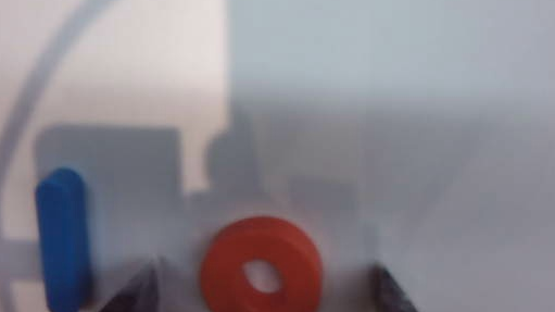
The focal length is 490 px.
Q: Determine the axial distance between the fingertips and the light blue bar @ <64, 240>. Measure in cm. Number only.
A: 0.6
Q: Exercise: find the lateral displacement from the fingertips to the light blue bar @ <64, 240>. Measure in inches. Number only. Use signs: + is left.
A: +1.6
